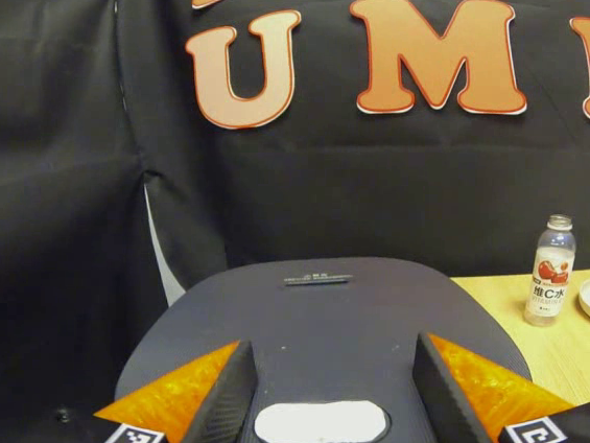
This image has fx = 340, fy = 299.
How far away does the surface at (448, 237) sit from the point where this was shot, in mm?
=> I'd estimate 669 mm.
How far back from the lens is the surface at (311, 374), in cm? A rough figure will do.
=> Somewhere near 15 cm.
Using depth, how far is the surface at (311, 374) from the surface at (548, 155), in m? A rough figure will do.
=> I get 0.69 m.
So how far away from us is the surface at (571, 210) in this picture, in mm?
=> I'd say 547 mm.
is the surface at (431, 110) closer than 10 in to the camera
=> No
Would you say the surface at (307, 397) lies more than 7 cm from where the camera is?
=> Yes
